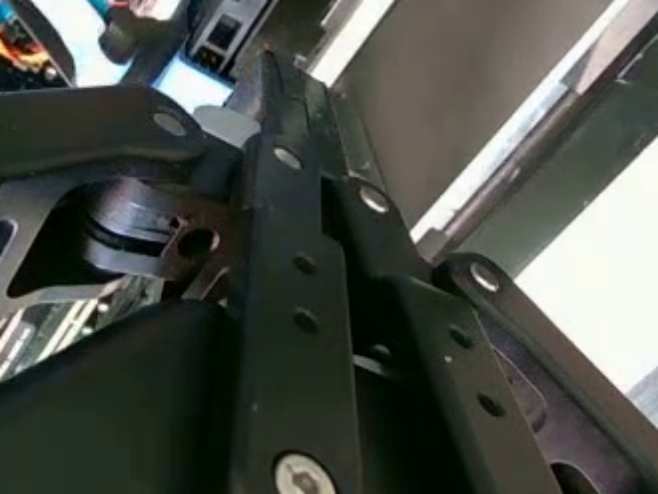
Distance of pixel 144,351 from the lens?

7.9 centimetres.

In the actual world, pixel 461,349 is how far from pixel 122,172?

4.7 centimetres.

Of pixel 395,234 and pixel 611,84, which one is farther from the camera?

Pixel 611,84.

what is distance of pixel 122,172 to the camera

10.1 centimetres.

Work out how far pixel 42,96 is from the camera's viewpoint.

9.8 centimetres.

I want to know how far pixel 479,196 is from pixel 42,96.

11.5 centimetres.

What distance is pixel 461,349 from the camera at?

9.6 centimetres.

